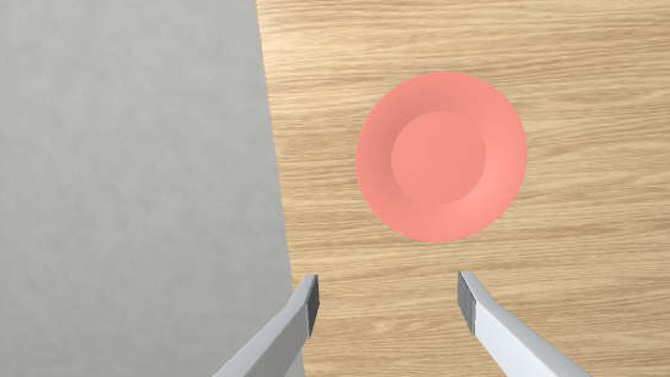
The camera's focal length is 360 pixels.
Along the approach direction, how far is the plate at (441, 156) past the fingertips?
27.8 cm or so.
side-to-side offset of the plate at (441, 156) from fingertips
It's 7.5 cm to the right.
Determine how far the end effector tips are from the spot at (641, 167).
The fingertips are 42.9 cm from the spot at (641, 167).
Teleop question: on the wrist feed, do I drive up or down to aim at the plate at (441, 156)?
It has to go up to point at the plate at (441, 156).
